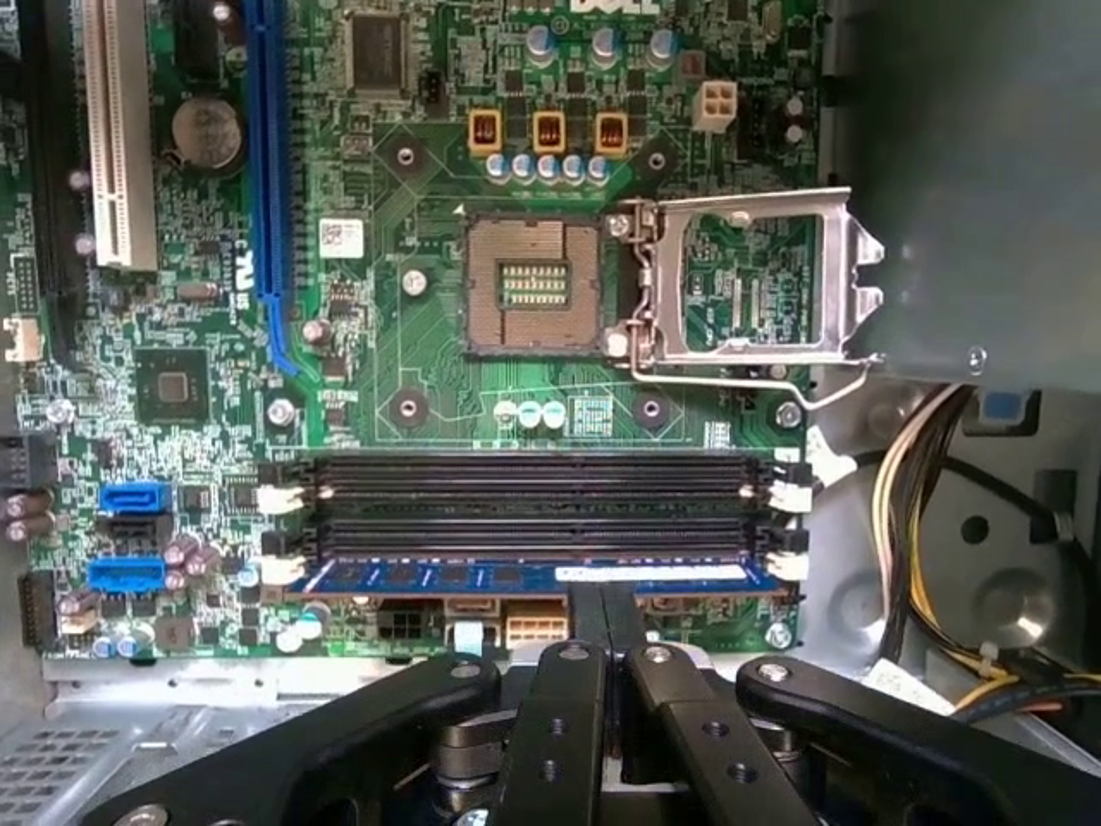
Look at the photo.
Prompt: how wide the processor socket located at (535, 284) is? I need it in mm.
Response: 40

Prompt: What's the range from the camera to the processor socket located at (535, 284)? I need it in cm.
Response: 20.5

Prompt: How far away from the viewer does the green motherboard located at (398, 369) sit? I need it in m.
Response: 0.207

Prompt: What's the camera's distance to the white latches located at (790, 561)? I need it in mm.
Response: 199

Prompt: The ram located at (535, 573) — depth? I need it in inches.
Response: 7.8

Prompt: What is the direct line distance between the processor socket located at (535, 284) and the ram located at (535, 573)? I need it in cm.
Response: 8.6

